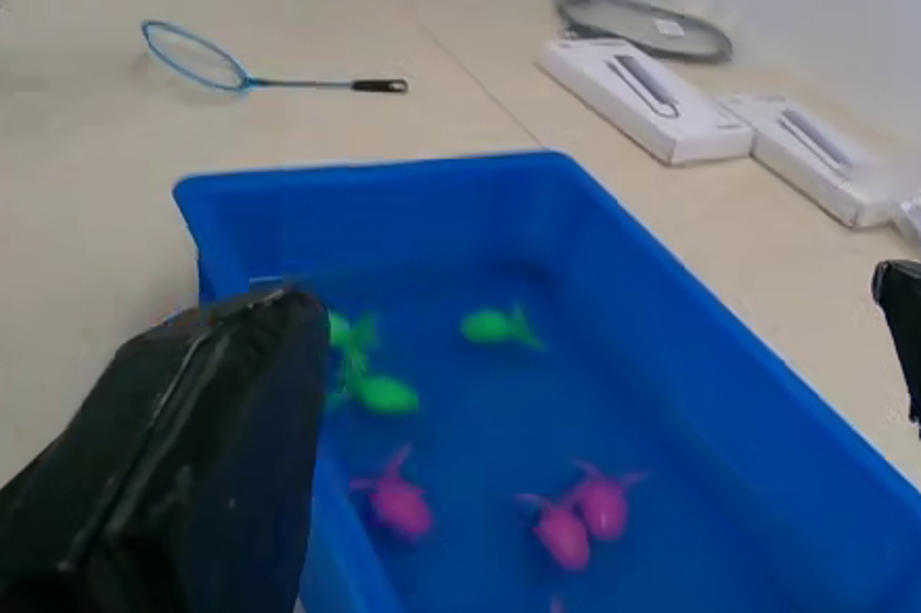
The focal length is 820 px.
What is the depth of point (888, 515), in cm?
27.6
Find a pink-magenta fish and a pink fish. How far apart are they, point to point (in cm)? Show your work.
Pink-magenta fish: pixel (599, 498), depth ≈ 30.2 cm
Pink fish: pixel (398, 501), depth ≈ 28.0 cm
Difference across the image ≈ 7.0 cm
Depth difference = 30.2 - 28.0 = 2.2 cm
Straight-line distance = √(difference across the image² + depth difference²) = √(7.0² + 2.2²) = 7.3 cm
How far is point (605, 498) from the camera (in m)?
0.302
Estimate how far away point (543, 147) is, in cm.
59.4
